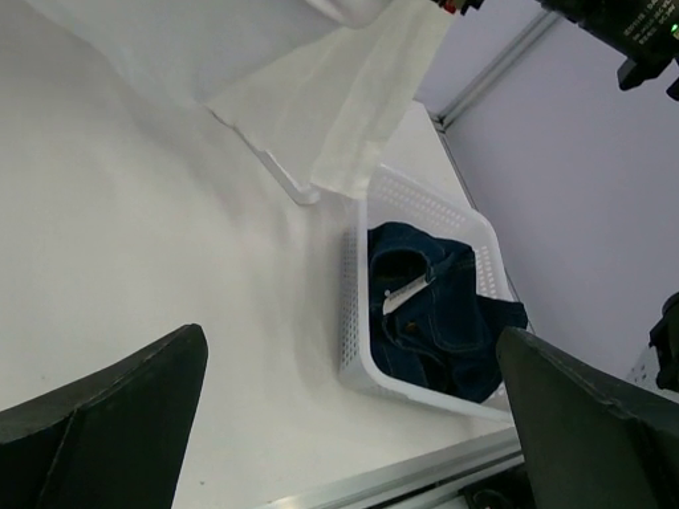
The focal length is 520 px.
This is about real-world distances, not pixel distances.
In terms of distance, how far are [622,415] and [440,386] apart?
0.571 metres

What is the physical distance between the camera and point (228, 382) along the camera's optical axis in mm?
549

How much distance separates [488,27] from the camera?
101.0 cm

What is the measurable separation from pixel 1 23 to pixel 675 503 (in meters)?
0.779

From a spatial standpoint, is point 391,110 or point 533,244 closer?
point 391,110

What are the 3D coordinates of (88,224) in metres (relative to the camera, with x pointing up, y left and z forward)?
(0.031, 0.265, 0.556)

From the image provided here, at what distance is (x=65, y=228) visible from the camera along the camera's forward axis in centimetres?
53.9

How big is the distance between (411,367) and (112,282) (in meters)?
0.348

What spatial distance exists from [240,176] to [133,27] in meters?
0.289

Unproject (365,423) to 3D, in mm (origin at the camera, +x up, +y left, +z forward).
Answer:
(-204, -31, 617)

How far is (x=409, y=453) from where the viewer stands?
630 mm

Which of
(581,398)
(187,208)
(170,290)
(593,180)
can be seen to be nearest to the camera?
(581,398)

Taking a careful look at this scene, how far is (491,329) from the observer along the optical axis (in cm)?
69.2

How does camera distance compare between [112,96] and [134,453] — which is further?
[112,96]

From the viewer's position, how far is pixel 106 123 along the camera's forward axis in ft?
2.094

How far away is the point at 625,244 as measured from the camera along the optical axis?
88.8 centimetres

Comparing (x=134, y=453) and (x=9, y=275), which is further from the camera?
(x=9, y=275)

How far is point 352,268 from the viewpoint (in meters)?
0.655

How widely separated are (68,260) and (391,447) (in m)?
0.417

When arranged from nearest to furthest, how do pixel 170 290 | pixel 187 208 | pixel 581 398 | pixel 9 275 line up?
pixel 581 398, pixel 9 275, pixel 170 290, pixel 187 208

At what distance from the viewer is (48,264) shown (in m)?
0.510

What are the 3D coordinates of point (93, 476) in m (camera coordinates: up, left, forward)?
(-0.037, 0.041, 0.086)

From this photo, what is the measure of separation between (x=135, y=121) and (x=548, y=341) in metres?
0.818
